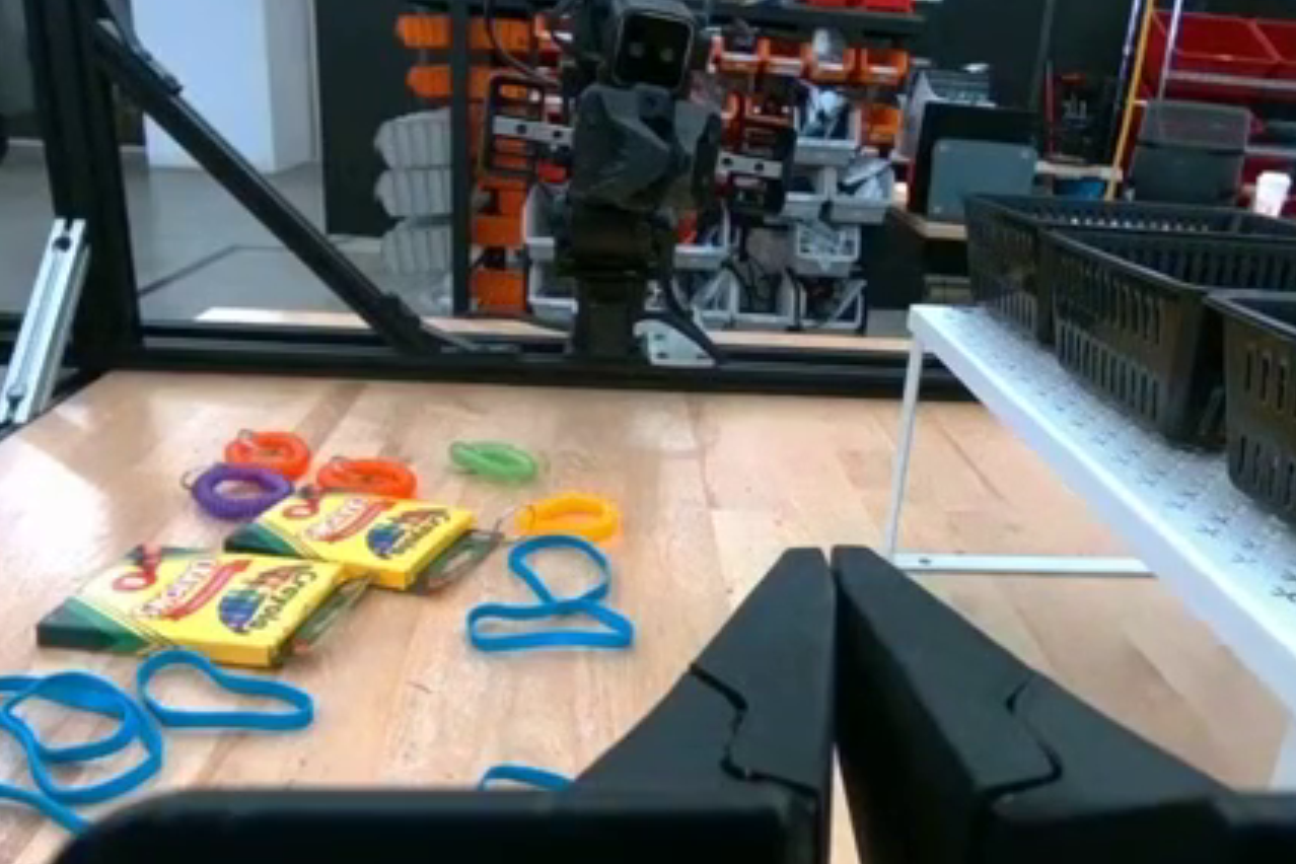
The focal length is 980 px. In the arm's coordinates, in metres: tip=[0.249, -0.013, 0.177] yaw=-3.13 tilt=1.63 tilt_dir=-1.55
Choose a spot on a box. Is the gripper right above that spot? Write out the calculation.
Box: at (366, 533)
Spot straight below the gripper: below the image
Gap right in the image ≈ -0.178 m
Gap up in the image ≈ 0.342 m
Image right, in the arm's axes = (cos(yaw), sin(yaw)) = (cos(-3.13), sin(-3.13)) = (-1.000, -0.012)
Image up, in the arm's axes = (-sin(yaw), cos(yaw)) = (0.012, -1.000)
Move = gap right × image right + gap up × image up = -0.178 × (-1.000, -0.012) + 0.342 × (0.012, -1.000) = (0.182, -0.340) m
Target = tip + move = (0.249, -0.013) + (0.182, -0.340) = (0.431, -0.353) m
Length of the move = √(0.182² + (-0.340)²) = 0.386 m
Lined up (within 0.02 m)? 0.386 ≥ 0.02, so no
